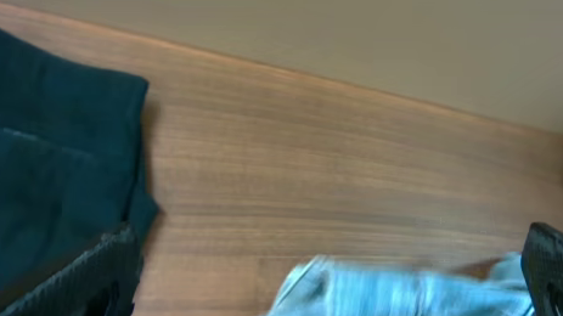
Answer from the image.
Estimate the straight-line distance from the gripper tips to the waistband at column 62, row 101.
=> It's 40.8 cm.
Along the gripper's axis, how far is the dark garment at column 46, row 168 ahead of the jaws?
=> Still 22.4 cm.
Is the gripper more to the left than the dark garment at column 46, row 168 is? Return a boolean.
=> false
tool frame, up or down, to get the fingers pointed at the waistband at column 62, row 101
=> Shift down.
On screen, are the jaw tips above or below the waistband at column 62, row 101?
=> The jaw tips appear below the waistband at column 62, row 101 in the shot.
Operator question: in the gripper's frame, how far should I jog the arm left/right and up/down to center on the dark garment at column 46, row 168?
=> Move 26.5 cm left and 14.0 cm down.
